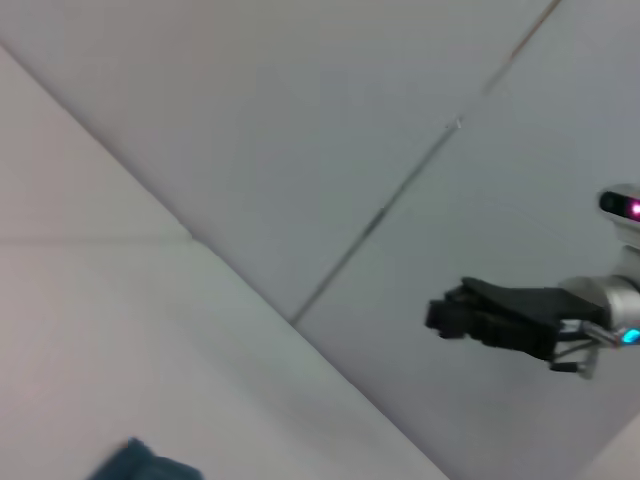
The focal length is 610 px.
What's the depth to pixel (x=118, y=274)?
605 mm

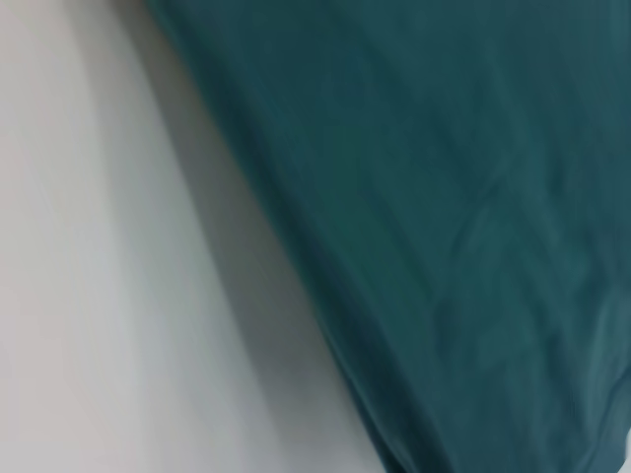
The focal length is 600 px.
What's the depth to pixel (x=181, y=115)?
212 mm

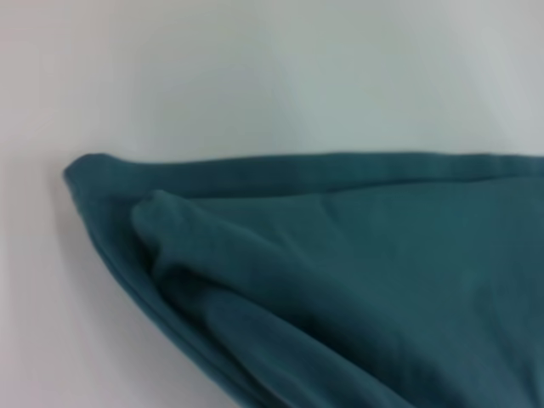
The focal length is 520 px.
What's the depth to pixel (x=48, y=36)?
267 mm

